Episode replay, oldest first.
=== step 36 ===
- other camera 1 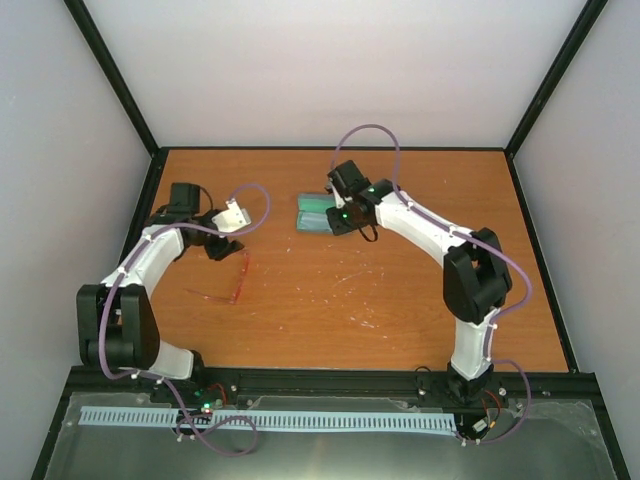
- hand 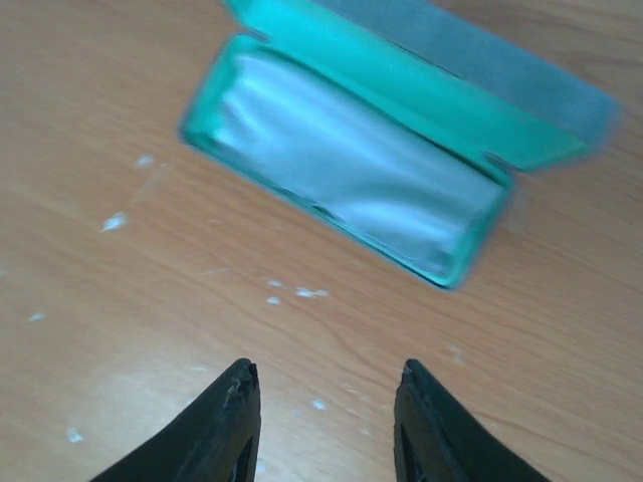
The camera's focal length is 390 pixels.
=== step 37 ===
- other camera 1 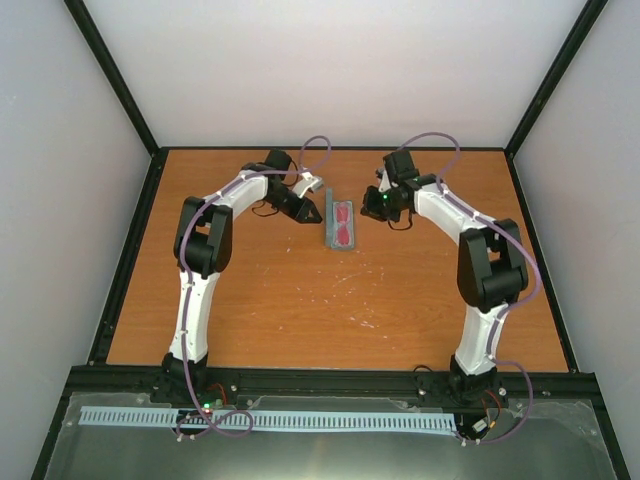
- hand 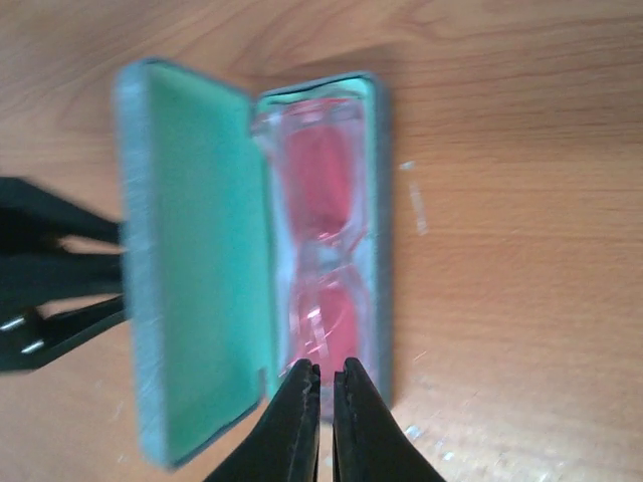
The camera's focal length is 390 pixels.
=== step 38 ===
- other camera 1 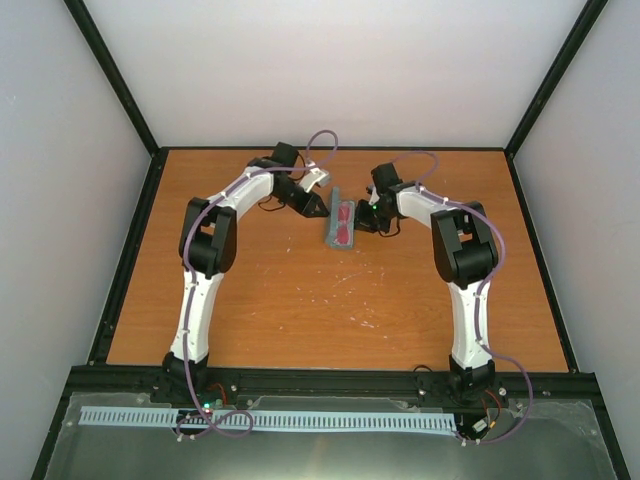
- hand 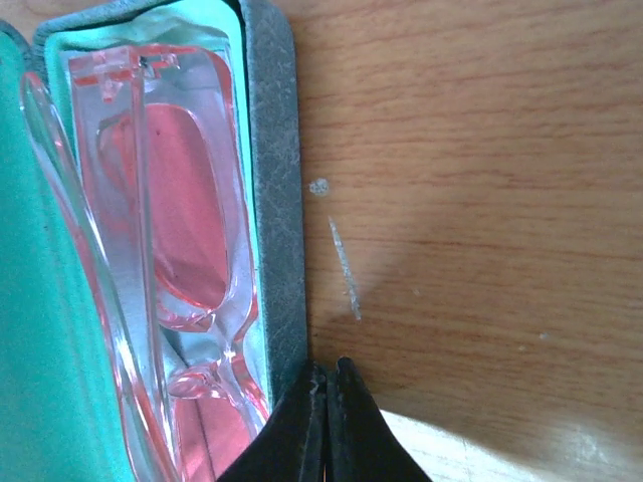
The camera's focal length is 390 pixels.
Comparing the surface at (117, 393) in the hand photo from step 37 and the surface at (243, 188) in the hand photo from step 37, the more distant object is the surface at (117, 393) in the hand photo from step 37.
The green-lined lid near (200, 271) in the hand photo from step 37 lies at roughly 17.0 cm from the camera.
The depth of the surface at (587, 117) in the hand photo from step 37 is 13.7 cm.
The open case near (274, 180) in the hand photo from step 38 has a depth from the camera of 7.9 cm.
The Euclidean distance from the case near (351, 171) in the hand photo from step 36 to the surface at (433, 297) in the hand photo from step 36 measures 7.8 cm.
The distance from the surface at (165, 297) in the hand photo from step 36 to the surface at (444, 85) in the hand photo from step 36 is 17.4 cm.
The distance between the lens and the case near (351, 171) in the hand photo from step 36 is 20.6 cm.
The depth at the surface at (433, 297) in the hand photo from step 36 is 20.3 cm.
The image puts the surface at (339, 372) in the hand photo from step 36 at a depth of 20.6 cm.
